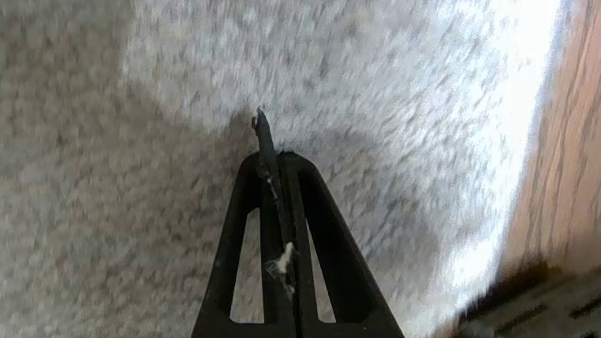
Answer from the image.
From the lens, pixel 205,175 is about 12cm away.
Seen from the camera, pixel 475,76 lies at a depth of 14cm.
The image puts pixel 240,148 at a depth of 12cm.
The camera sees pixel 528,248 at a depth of 22cm.
